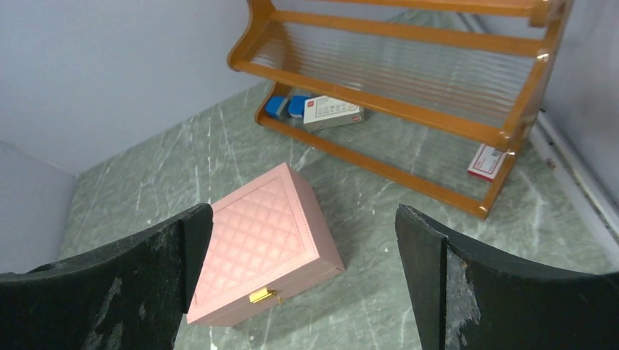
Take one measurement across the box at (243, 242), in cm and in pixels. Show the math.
Physical size ≈ 19.3 cm
Endpoints: (222, 198), (274, 304)
Size in the image = √((274 − 222)² + (304 − 198)²) = 118 px
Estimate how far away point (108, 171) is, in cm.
91.1
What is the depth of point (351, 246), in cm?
52.3
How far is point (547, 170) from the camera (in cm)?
45.3
